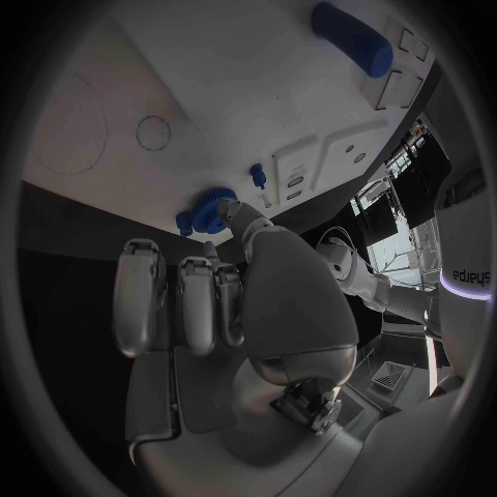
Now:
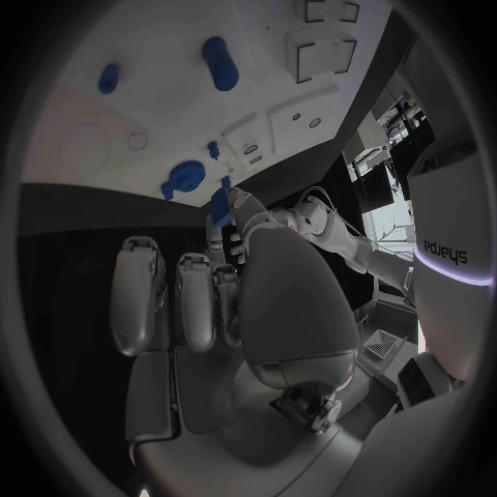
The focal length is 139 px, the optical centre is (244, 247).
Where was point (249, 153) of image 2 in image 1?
[291, 186]
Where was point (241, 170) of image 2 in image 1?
[276, 205]
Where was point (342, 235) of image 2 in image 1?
[364, 276]
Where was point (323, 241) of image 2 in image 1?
[347, 286]
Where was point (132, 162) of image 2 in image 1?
[139, 170]
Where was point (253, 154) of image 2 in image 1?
[294, 188]
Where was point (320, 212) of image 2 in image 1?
[347, 256]
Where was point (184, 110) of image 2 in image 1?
[246, 96]
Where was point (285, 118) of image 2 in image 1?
[340, 149]
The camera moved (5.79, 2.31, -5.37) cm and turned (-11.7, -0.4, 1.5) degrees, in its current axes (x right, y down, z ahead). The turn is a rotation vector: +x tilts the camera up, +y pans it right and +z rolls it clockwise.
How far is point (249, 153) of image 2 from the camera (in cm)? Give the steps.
Same point in image 1: (291, 186)
Lens distortion: too large to triangulate
Depth: about 21.9 cm
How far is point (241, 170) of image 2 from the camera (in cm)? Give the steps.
Same point in image 1: (276, 205)
Lens distortion: too large to triangulate
Depth: about 28.1 cm
